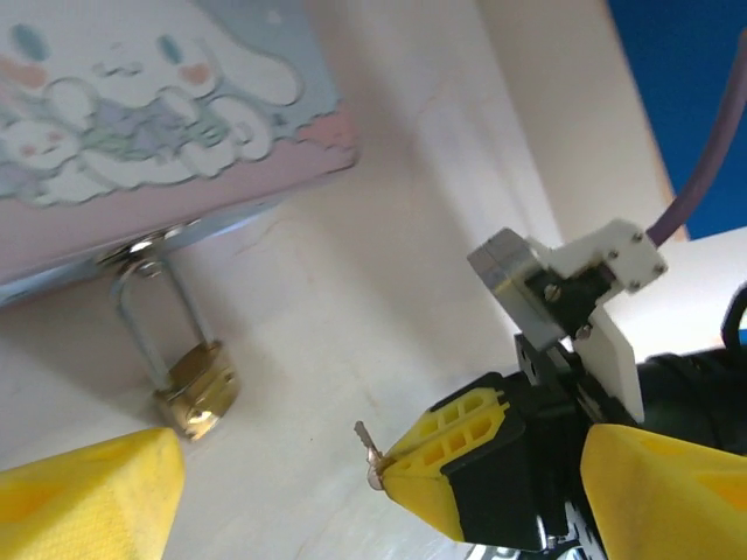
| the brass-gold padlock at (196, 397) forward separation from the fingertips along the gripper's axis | 5.7 cm |
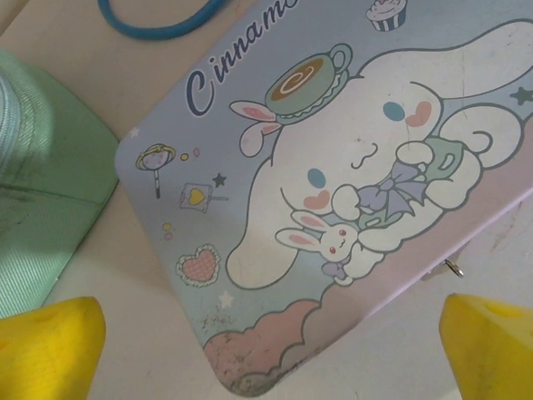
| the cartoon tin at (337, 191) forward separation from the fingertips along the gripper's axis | 4.0 cm |
